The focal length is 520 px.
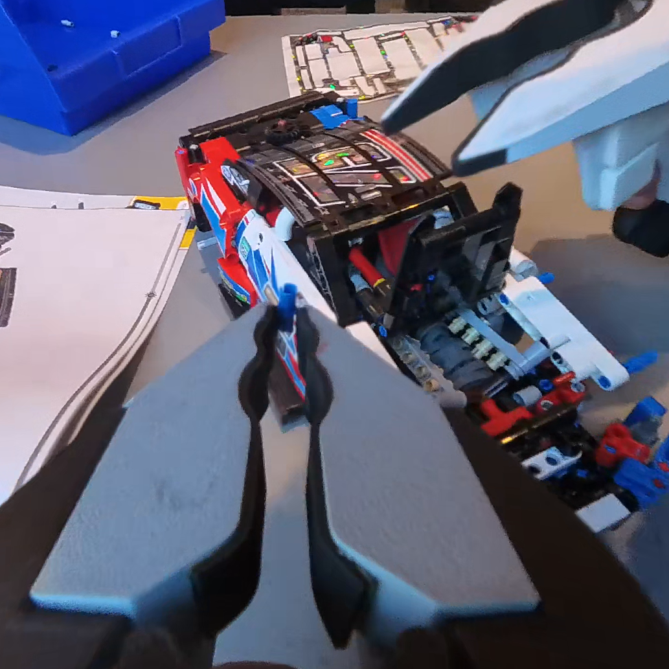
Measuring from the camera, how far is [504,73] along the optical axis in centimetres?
20.3

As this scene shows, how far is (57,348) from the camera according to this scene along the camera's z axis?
245mm

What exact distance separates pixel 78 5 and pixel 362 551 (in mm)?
698

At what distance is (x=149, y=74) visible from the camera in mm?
451

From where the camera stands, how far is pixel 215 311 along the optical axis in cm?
28.0

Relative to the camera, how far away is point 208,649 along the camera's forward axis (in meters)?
0.161

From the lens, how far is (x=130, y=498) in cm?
7.4

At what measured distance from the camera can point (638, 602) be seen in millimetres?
66

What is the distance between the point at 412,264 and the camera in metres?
0.182

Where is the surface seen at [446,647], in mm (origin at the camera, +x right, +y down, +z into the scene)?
(12, 36, 60)

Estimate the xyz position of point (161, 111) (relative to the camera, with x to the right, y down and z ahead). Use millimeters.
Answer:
(-151, -188, 442)

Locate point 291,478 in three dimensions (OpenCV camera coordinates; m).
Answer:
(-0.020, 0.060, 0.214)

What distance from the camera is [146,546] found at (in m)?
0.067

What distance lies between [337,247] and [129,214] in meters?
0.191
